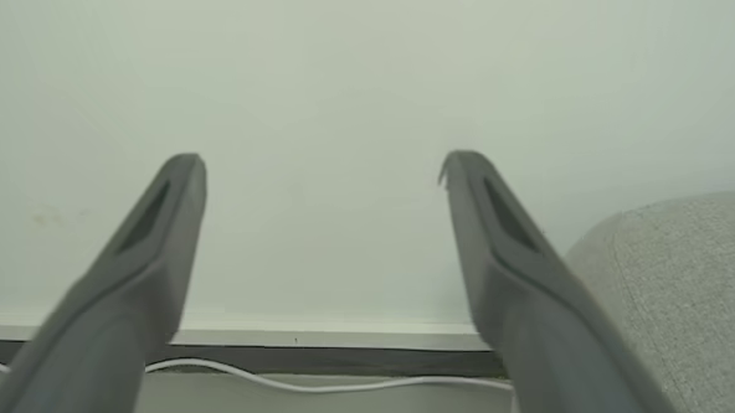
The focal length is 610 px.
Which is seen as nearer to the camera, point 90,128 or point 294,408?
point 90,128

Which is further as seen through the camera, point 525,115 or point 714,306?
point 525,115

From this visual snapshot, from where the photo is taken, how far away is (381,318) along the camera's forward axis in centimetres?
63.0

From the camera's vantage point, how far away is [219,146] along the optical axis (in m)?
0.524

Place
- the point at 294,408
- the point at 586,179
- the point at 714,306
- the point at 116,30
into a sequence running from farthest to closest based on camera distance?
the point at 294,408 → the point at 586,179 → the point at 116,30 → the point at 714,306

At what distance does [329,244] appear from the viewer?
58.3cm

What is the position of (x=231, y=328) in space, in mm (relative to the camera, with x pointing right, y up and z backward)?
(-139, -123, -637)

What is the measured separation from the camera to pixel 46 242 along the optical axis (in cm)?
58.7

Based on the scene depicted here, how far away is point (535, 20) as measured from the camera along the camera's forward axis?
0.458 meters

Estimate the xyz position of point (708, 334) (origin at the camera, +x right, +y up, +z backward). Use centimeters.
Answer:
(14.6, -5.4, -28.8)

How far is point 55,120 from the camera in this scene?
20.11 inches

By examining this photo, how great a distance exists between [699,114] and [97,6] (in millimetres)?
480

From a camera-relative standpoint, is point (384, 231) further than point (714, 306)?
Yes

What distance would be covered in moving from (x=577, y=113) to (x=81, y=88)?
410mm

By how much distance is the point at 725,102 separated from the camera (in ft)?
1.613

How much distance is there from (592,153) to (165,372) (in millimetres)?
470

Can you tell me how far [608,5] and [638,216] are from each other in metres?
0.168

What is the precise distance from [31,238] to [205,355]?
0.213 m

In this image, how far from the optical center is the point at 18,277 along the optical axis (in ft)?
2.014

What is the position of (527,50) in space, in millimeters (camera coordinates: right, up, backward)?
(121, 120, -472)

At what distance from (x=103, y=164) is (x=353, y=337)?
11.51 inches

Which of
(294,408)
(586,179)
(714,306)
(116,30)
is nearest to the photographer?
(714,306)

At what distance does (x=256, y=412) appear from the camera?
24.49 inches
